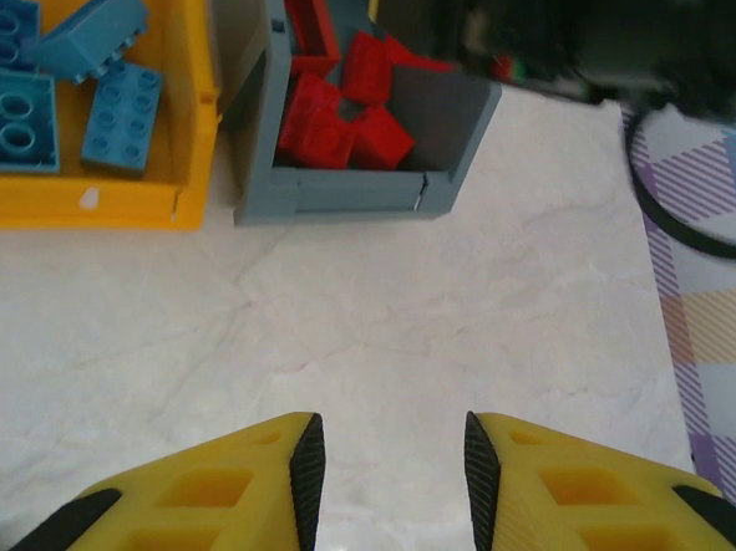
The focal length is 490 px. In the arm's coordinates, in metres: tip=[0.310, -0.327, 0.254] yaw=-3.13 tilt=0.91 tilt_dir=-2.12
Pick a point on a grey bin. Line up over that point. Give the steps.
Grey bin: at (336, 197)
Where the gripper would land: (166, 411)
Error right in the image: about 0.074 m
Error up in the image: about 0.126 m
Image right, in the arm's axes = (cos(yaw), sin(yaw)) = (cos(-3.13), sin(-3.13)) = (-1.000, -0.012)
Image up, in the arm's axes = (-sin(yaw), cos(yaw)) = (0.012, -1.000)
Move = error right * image right + error up * image up = 0.074 * (-1.000, -0.012) + 0.126 * (0.012, -1.000) = (-0.072, -0.127) m
Goal = tip + move = (0.310, -0.327) + (-0.072, -0.127) = (0.238, -0.454) m
Length of the move = sqrt((-0.072)^2 + (-0.127)^2) = 0.146 m
Lined up already (within 0.02 m)? 0.146 >= 0.02, so no
